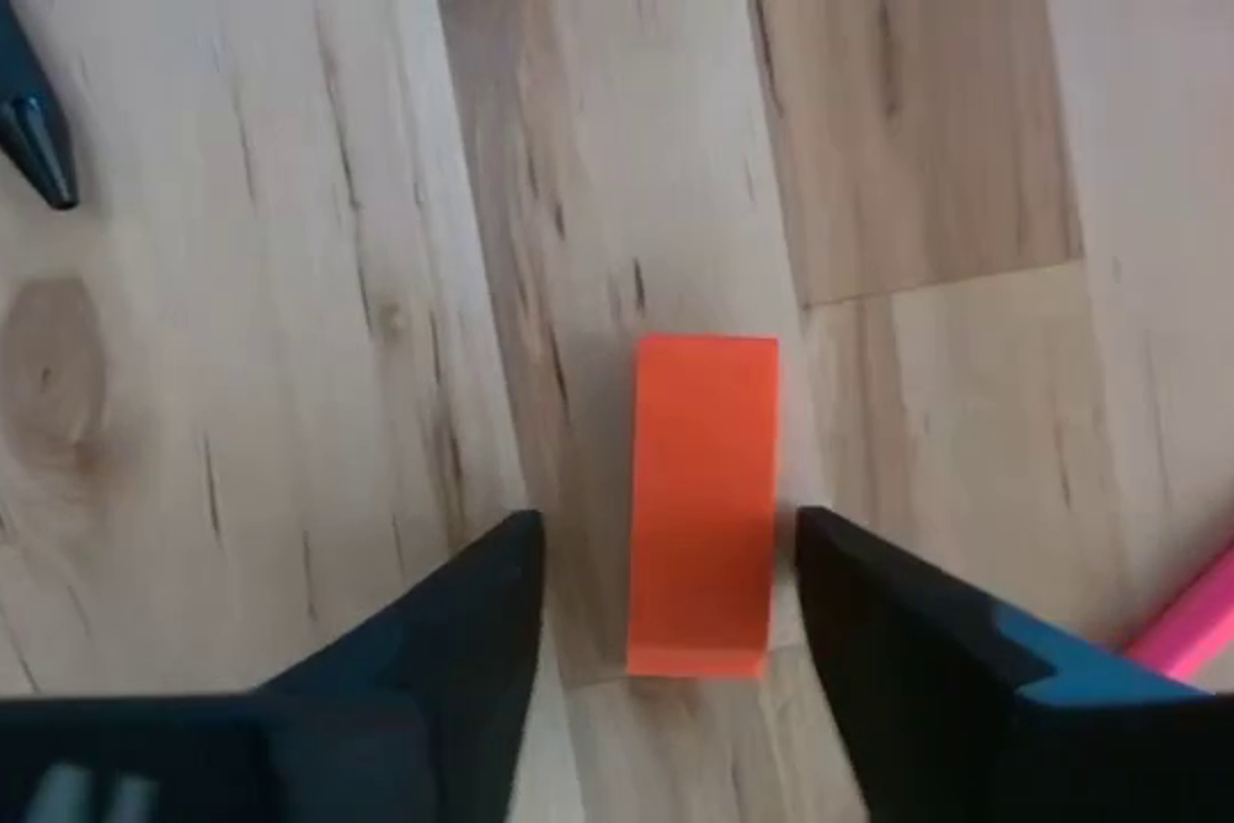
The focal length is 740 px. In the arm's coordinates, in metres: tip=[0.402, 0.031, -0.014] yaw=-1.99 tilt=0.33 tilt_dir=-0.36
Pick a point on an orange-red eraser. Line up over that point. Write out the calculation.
Orange-red eraser: at (700, 504)
Going straight down, the gripper lands at: (678, 539)
Error right in the picture ≈ 0.001 m
Error up in the picture ≈ 0.008 m
Picture right, in the arm's axes = (cos(yaw), sin(yaw)) = (cos(-1.99), sin(-1.99)) = (-0.407, -0.913)
Picture up, in the arm's axes = (-sin(yaw), cos(yaw)) = (0.913, -0.407)
Move = error right · picture right + error up · picture up = 0.001 · (-0.407, -0.913) + 0.008 · (0.913, -0.407) = (0.007, -0.004) m
New position = tip + move = (0.402, 0.031) + (0.007, -0.004) = (0.409, 0.027) m
Length of the move = √(0.007² + (-0.004)²) = 0.008 m
Lined up before the move (within 0.02 m)? 0.008 < 0.02, so yes
